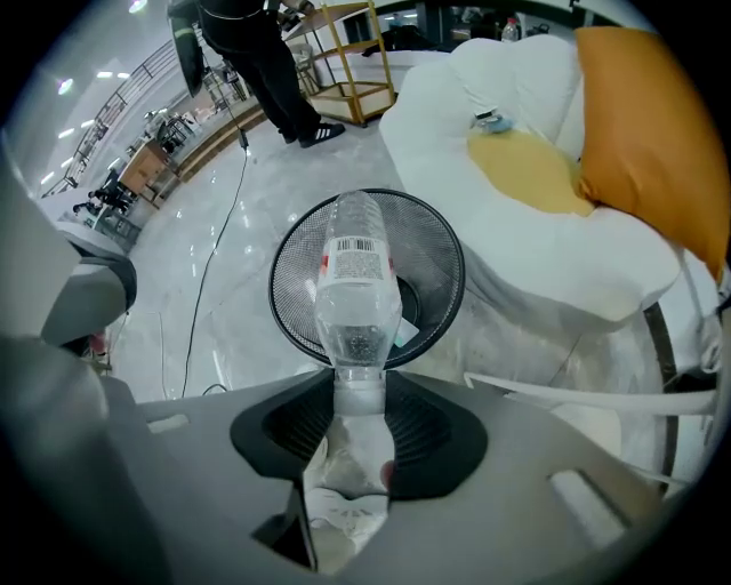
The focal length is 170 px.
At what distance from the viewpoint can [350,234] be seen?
5.50 inches

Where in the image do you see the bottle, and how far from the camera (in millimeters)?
[355, 285], 118 millimeters

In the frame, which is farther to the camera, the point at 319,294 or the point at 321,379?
the point at 319,294

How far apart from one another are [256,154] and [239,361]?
4.520 ft

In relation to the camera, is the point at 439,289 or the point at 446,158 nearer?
the point at 446,158

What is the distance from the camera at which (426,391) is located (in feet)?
0.245

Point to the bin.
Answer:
(440, 258)

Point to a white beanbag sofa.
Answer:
(547, 217)

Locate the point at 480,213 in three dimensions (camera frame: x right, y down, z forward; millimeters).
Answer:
(230, -145, 285)

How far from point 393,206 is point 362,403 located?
242mm

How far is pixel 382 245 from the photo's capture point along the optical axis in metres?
0.139

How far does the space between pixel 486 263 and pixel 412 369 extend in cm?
27.8

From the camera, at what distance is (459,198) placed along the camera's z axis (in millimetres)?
300

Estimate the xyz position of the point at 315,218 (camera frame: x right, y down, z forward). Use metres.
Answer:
(-0.070, -0.102, 0.244)

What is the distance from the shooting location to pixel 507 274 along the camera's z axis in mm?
255

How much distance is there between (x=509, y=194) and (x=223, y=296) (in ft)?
3.022

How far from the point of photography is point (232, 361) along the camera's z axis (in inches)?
18.55

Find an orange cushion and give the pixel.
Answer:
(651, 125)

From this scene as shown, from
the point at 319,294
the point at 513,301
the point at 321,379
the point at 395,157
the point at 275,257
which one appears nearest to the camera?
the point at 321,379

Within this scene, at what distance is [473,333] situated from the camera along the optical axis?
1.220ft

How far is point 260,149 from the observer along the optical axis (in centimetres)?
99.9
